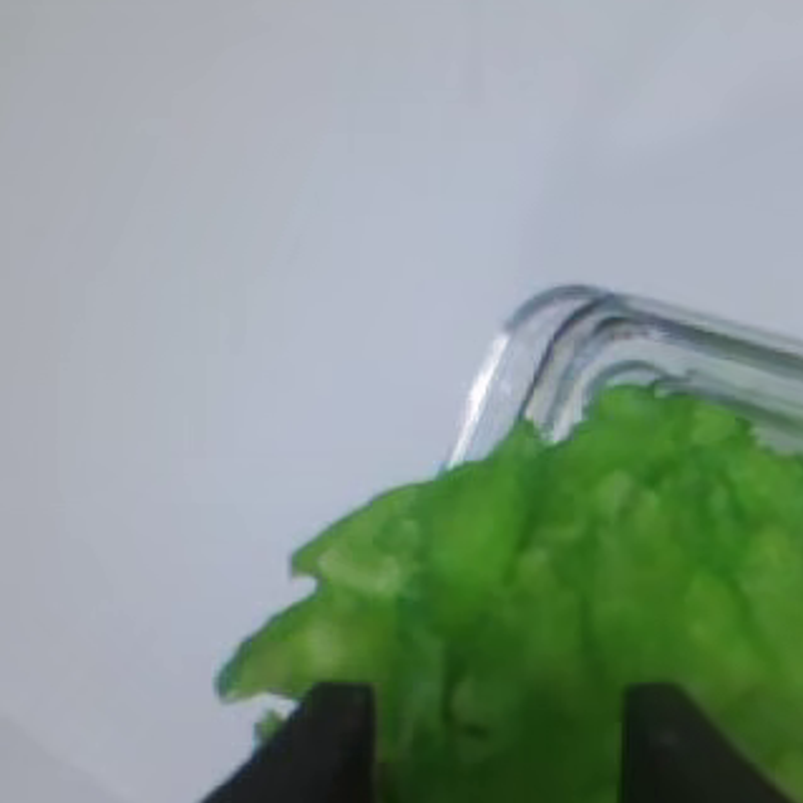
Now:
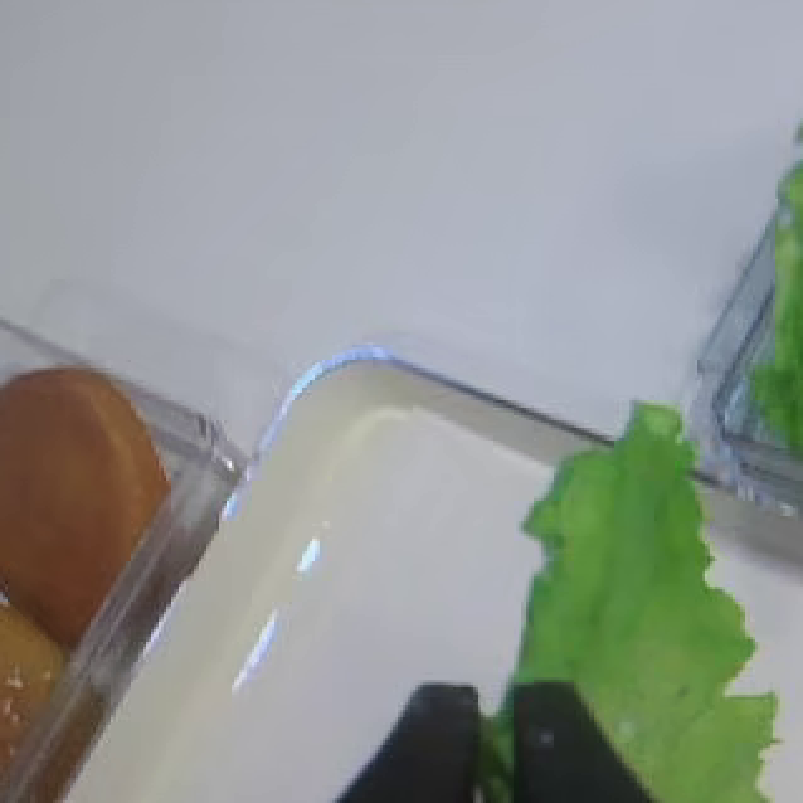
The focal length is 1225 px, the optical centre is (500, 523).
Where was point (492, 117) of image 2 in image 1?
[124, 368]
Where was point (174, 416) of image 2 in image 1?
out of view
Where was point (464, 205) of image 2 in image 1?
[82, 516]
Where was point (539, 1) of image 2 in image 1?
[192, 175]
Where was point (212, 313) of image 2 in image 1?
out of view
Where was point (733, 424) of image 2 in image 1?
out of view
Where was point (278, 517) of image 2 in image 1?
out of view
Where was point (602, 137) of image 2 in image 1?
[263, 409]
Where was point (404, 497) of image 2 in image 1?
out of view
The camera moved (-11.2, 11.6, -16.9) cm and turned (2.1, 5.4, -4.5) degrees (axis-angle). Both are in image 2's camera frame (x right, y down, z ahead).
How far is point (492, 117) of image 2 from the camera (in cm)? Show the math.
Match in image 1: (124, 368)
Lens distortion: small
Corrected for the turn = (124, 368) rotated by (-2.1, -5.4, 4.5) degrees = (8, 375)
Shift in x = 8 - 492 = -484 px
Pixels from centre = 8 - 500 = -492 px
Depth = (focal length * move right - pixels from centre * move ahead) / shift = (1225 * (-11.2) - (-492) * (-16.9)) / (-484) = (-13720 - 8314.8) / (-484) = -22034.8 / (-484) = 45.5 cm
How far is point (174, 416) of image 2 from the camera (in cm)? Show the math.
Match in image 1: out of view, so can't triangulate
Depth by eye: about 40.2 cm
